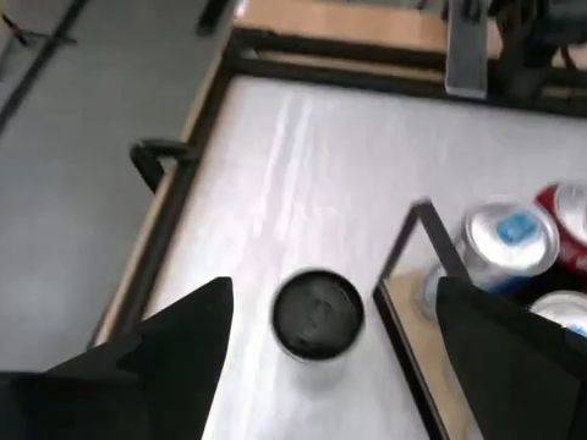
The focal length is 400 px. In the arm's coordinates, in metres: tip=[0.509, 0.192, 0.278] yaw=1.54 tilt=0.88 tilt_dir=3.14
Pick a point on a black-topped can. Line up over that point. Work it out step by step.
Black-topped can: pixel (318, 319)
Where the gripper would land: (320, 402)
Error right in the picture ≈ -0.002 m
Error up in the picture ≈ 0.028 m
Picture right, in the arm's axes = (cos(yaw), sin(yaw)) = (cos(1.54), sin(1.54)) = (0.031, 1.000)
Picture up, in the arm's axes = (-sin(yaw), cos(yaw)) = (-1.000, 0.031)
Move = error right × picture right + error up × picture up = -0.002 × (0.031, 1.000) + 0.028 × (-1.000, 0.031) = (-0.028, -0.001) m
New position = tip + move = (0.509, 0.192) + (-0.028, -0.001) = (0.481, 0.191) m
Distance to move = √((-0.028)² + (-0.001)²) = 0.028 m
Already lined up (within 0.02 m)? 0.028 ≥ 0.02, so no
